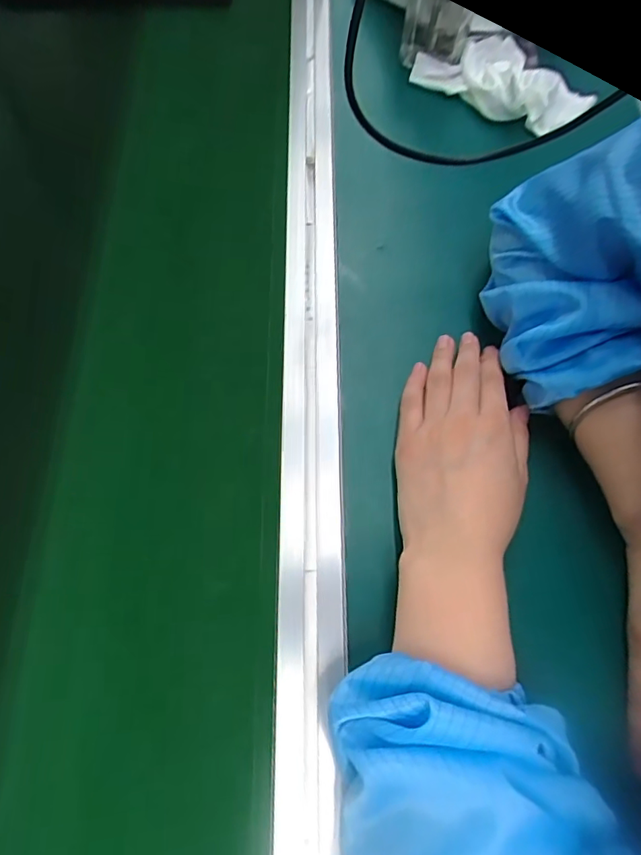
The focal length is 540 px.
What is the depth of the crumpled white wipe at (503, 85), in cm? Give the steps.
Edge pixels: (419, 52), (567, 122)
Real size ≈ 14.7 cm
Size in the image = √((567 - 419)² + (122 - 52)²) = 164 px
Distance = focal length × real size / size in the image = 540 × 14.7 / 164 = 48.4 cm
